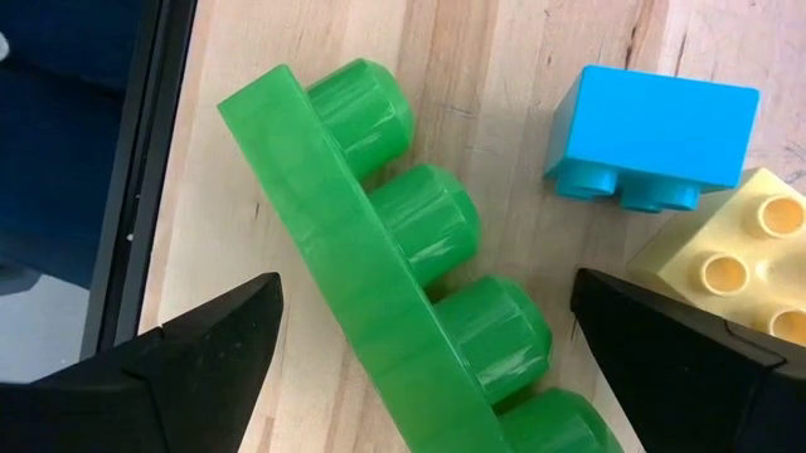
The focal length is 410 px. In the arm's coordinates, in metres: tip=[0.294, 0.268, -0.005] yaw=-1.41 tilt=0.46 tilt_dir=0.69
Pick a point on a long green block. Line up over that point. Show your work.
Long green block: at (403, 290)
Where the gripper would land: (441, 294)
Error right in the image ≈ -0.003 m
Error up in the image ≈ 0.005 m
Image right, in the arm's axes = (cos(yaw), sin(yaw)) = (cos(-1.41), sin(-1.41)) = (0.160, -0.987)
Image up, in the arm's axes = (-sin(yaw), cos(yaw)) = (0.987, 0.160)
Move = error right × image right + error up × image up = -0.003 × (0.160, -0.987) + 0.005 × (0.987, 0.160) = (0.004, 0.004) m
New position = tip + move = (0.294, 0.268) + (0.004, 0.004) = (0.298, 0.272) m
Length of the move = √(0.004² + 0.004²) = 0.006 m
Already lined up (within 0.02 m)? 0.006 < 0.02, so yes
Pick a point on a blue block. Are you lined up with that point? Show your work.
Blue block: at (649, 140)
Where the gripper would land: (441, 294)
Error right in the image ≈ 0.042 m
Error up in the image ≈ 0.033 m
Image right, in the arm's axes = (cos(yaw), sin(yaw)) = (cos(-1.41), sin(-1.41)) = (0.160, -0.987)
Image up, in the arm's axes = (-sin(yaw), cos(yaw)) = (0.987, 0.160)
Move = error right × image right + error up × image up = 0.042 × (0.160, -0.987) + 0.033 × (0.987, 0.160) = (0.039, -0.036) m
New position = tip + move = (0.294, 0.268) + (0.039, -0.036) = (0.333, 0.232) m
Length of the move = √(0.039² + (-0.036)²) = 0.053 m
Lined up (within 0.02 m)? 0.053 ≥ 0.02, so no
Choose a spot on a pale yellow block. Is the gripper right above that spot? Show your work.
Pale yellow block: at (731, 253)
Where the gripper would land: (441, 294)
Error right in the image ≈ 0.060 m
Error up in the image ≈ 0.012 m
Image right, in the arm's axes = (cos(yaw), sin(yaw)) = (cos(-1.41), sin(-1.41)) = (0.160, -0.987)
Image up, in the arm's axes = (-sin(yaw), cos(yaw)) = (0.987, 0.160)
Move = error right × image right + error up × image up = 0.060 × (0.160, -0.987) + 0.012 × (0.987, 0.160) = (0.021, -0.057) m
New position = tip + move = (0.294, 0.268) + (0.021, -0.057) = (0.315, 0.211) m
Length of the move = √(0.021² + (-0.057)²) = 0.061 m
Lined up (within 0.02 m)? 0.061 ≥ 0.02, so no
